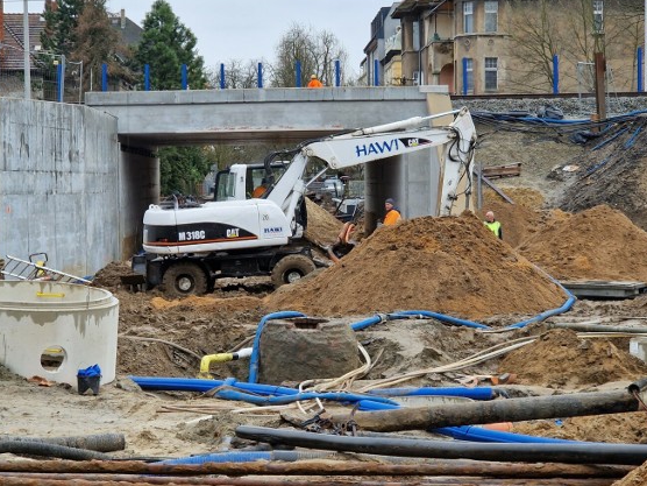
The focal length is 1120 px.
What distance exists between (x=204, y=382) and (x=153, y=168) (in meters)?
29.9

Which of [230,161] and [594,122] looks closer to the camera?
[594,122]

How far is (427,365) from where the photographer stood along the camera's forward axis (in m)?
12.7

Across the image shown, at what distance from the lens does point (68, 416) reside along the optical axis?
1032cm

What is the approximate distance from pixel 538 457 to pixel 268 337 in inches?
246

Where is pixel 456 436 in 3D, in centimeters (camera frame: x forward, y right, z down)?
(860, 102, 148)

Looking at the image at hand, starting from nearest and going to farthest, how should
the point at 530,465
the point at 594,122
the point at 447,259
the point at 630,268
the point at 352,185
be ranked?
1. the point at 530,465
2. the point at 447,259
3. the point at 630,268
4. the point at 594,122
5. the point at 352,185

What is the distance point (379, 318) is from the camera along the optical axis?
15.1 m

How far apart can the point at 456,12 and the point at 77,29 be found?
21101 millimetres

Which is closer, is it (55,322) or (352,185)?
(55,322)

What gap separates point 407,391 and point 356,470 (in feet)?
13.7

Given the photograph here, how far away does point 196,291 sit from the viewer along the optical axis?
21813 mm

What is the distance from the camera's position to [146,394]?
11.8 metres

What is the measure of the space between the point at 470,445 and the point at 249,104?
24.0 m

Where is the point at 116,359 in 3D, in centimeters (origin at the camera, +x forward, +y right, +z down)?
(1334, -245, 138)

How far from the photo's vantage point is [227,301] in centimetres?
1926

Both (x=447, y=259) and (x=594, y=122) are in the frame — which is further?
(x=594, y=122)

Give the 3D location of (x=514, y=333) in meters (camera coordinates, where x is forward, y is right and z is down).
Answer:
(14.48, 2.47, 1.17)

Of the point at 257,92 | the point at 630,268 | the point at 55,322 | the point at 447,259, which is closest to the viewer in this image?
the point at 55,322

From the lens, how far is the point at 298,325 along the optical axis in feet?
42.8

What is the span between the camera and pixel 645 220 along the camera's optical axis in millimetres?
30321

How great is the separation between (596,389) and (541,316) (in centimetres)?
553

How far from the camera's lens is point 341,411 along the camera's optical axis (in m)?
9.96
